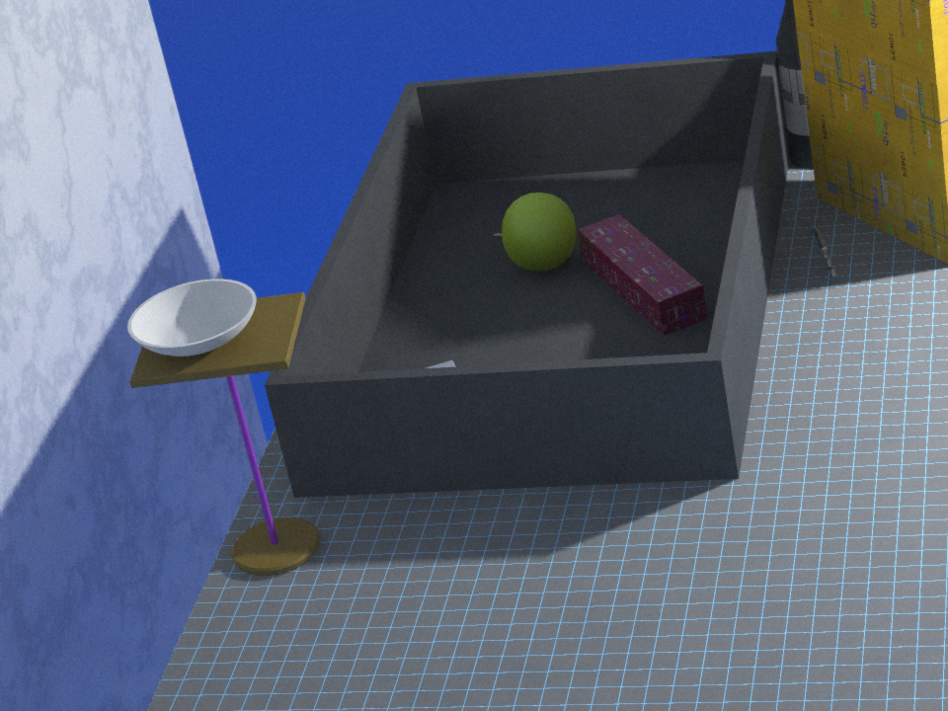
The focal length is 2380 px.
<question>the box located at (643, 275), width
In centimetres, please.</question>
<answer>Around 6 centimetres</answer>
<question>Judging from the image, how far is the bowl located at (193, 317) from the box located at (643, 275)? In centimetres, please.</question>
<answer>Around 50 centimetres</answer>
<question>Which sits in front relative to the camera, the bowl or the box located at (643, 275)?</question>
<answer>The bowl</answer>
